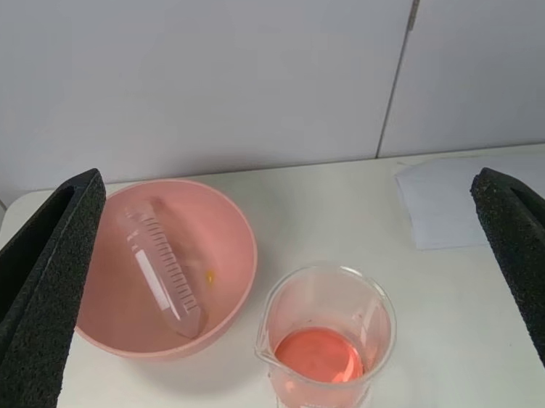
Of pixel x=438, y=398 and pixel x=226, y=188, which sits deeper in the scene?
It would be pixel x=226, y=188.
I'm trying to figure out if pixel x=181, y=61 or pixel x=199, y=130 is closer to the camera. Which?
The closer one is pixel x=181, y=61.
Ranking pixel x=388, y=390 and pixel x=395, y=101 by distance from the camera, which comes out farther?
That would be pixel x=395, y=101.
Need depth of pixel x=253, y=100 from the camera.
It's roughly 0.418 m from the lens.
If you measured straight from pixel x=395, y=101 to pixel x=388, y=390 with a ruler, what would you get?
That's roughly 0.253 m.
